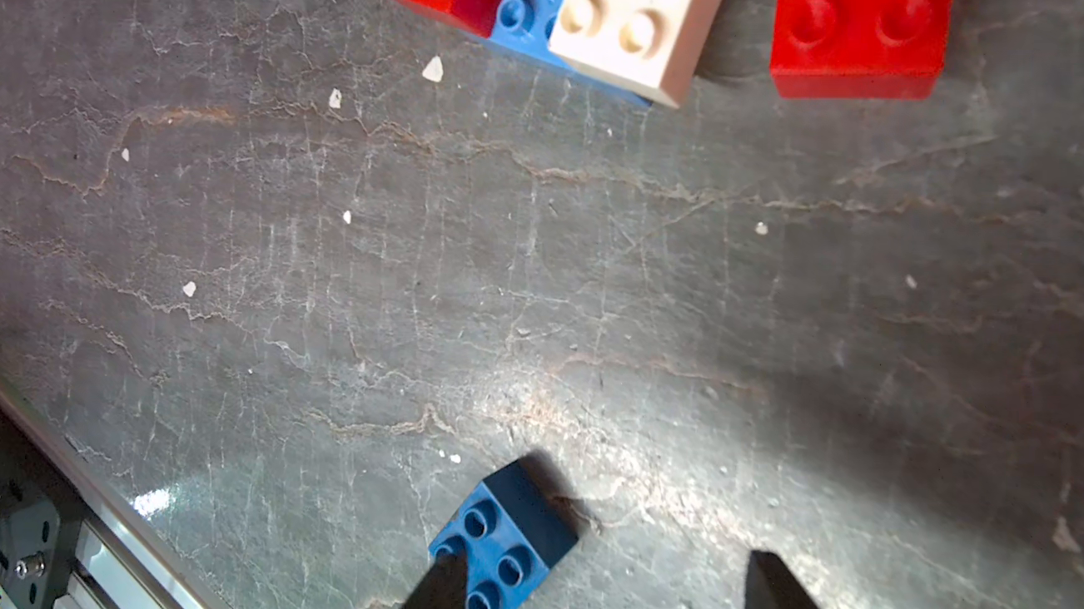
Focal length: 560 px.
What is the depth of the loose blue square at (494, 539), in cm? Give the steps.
True size ≈ 3.1 cm
Edge pixels: (460, 508), (540, 581)
Apparent size = √((540 − 460)² + (581 − 508)²) = 108 px
Depth = focal length × true size ÷ apparent size = 560 × 3.1 ÷ 108 = 16.1 cm
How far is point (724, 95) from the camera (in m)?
0.159
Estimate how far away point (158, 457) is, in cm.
26.7
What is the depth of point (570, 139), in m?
0.179
